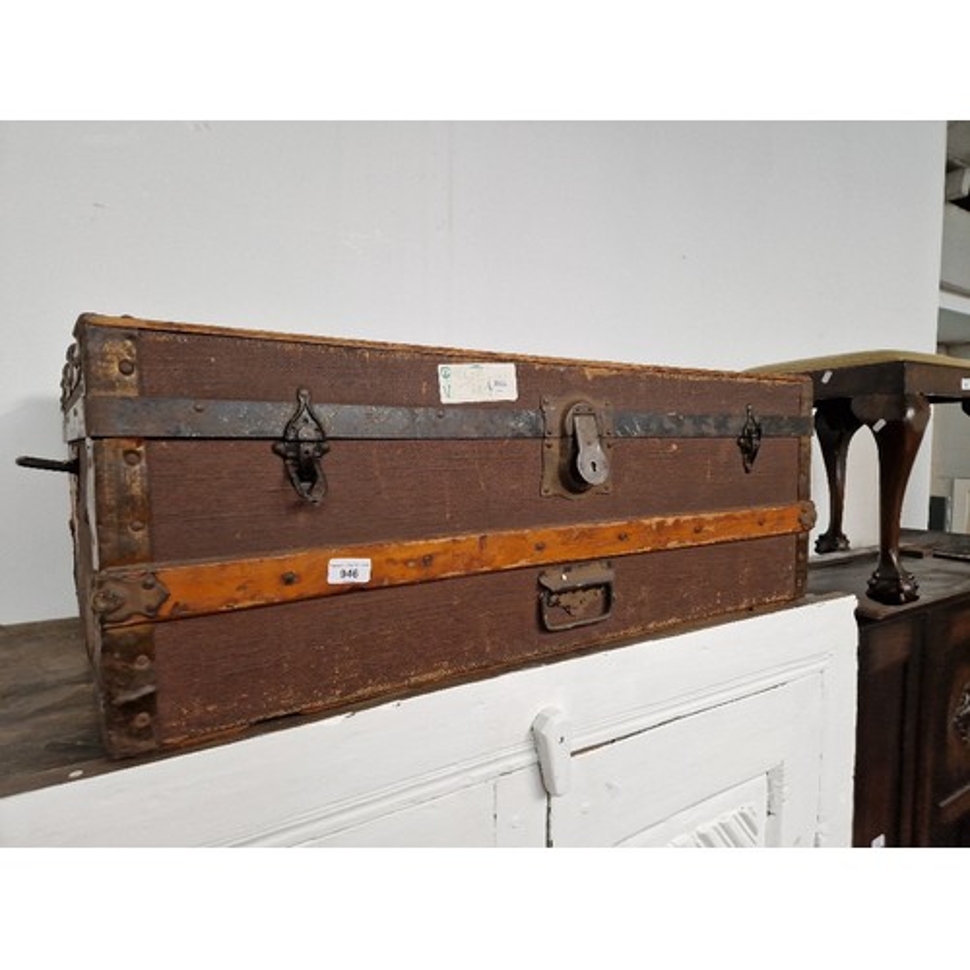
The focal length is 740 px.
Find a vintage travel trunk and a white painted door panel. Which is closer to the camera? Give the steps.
Vintage travel trunk: pixel (402, 513), depth ~ 79.5 cm
White painted door panel: pixel (703, 773), depth ~ 99.8 cm
Compare the depths: 79.5 < 99.8
Answer: vintage travel trunk
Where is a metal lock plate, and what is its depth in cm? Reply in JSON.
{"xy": [577, 449], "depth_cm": 88.3}
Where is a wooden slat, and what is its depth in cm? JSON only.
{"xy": [427, 561], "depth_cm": 80.3}
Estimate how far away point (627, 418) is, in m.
0.932
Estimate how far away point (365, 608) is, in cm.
77.6
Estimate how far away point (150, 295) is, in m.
1.140
